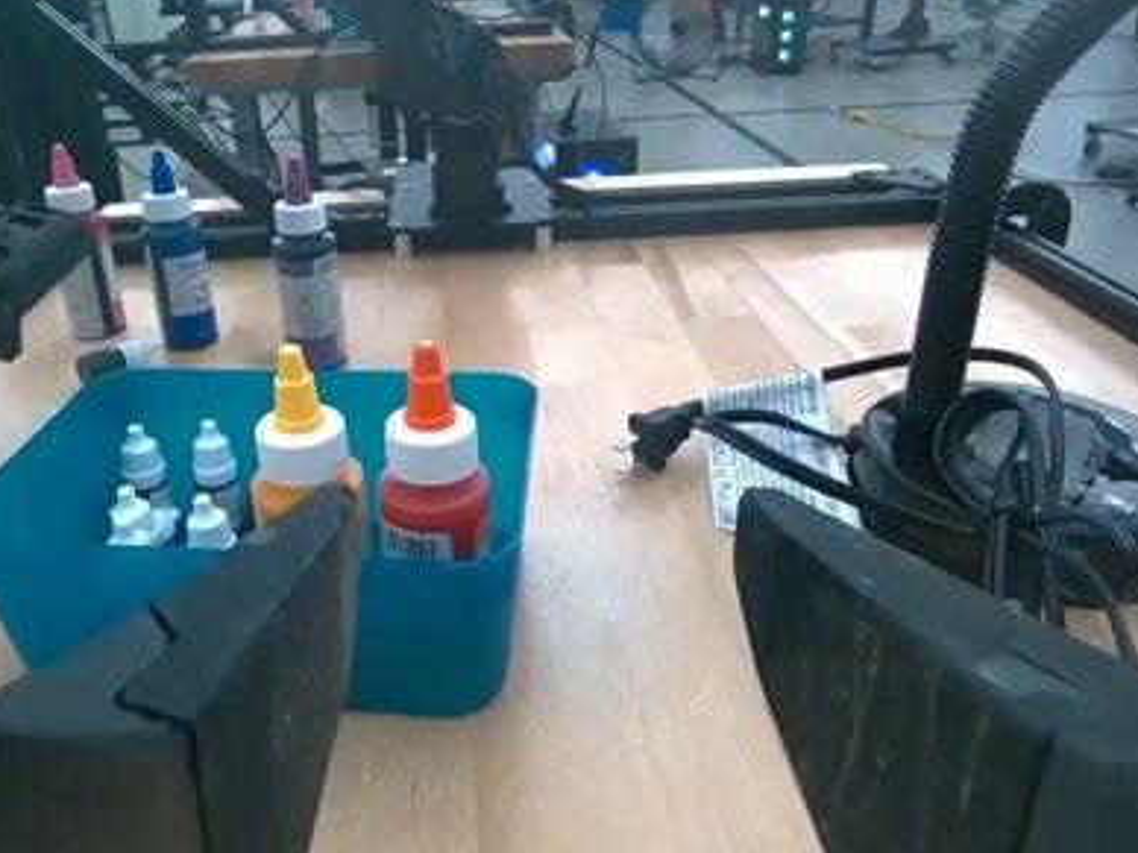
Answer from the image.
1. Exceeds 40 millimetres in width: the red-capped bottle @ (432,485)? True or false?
False
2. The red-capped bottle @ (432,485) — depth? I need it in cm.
Roughly 27.1 centimetres
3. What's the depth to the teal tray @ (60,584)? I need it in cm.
Roughly 28.5 centimetres
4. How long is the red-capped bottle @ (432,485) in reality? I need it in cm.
Roughly 6.1 centimetres
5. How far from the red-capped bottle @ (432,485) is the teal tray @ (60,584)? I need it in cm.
Roughly 11.7 centimetres
